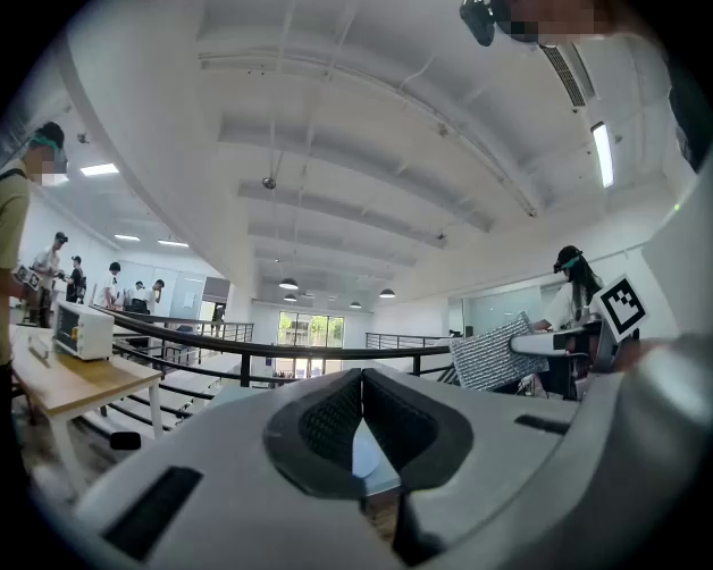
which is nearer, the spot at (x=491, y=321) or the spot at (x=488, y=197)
The spot at (x=488, y=197)
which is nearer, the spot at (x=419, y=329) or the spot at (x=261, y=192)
The spot at (x=261, y=192)
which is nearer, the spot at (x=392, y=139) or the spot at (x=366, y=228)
The spot at (x=392, y=139)
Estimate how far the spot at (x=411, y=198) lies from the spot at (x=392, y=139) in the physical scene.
4.5 ft
